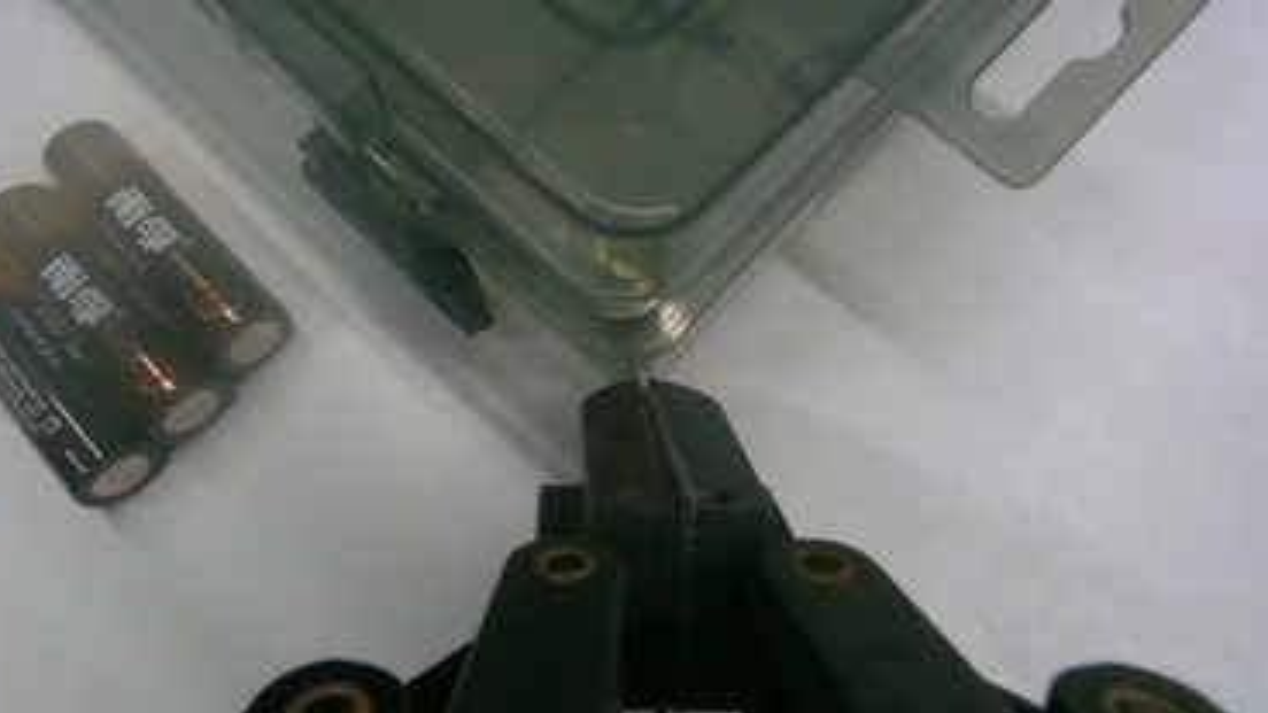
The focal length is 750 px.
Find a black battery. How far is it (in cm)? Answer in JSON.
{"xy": [146, 359], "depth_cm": 11.3}
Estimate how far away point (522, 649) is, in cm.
6.1
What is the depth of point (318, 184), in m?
0.099
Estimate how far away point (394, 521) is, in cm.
11.8
